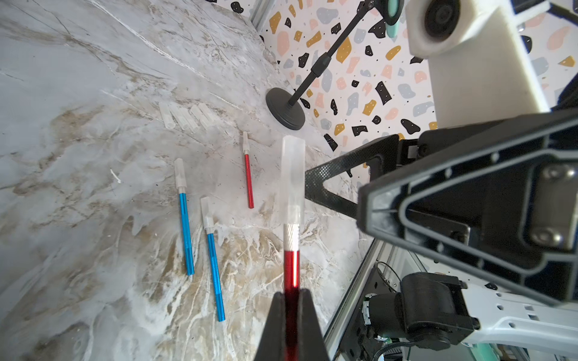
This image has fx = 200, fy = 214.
The extra depth of the surface at 250,299 over the surface at 115,211 is 0.047m.
The z-distance from the camera to the surface at 78,48 is 0.266m.
Seen from the camera, the surface at 94,124 lies at a depth of 0.238m.
